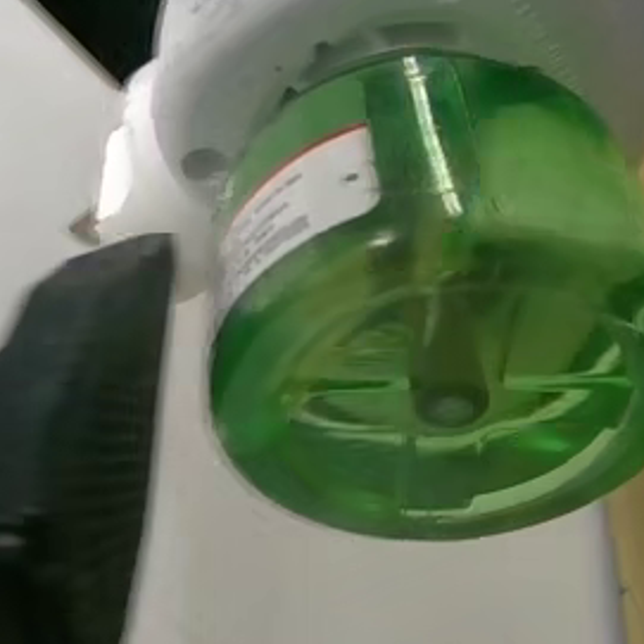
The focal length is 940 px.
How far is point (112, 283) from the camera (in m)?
0.083
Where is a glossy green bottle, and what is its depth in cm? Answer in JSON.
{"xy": [457, 350], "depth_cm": 7.9}
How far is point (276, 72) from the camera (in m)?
0.097
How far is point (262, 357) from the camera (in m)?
0.079
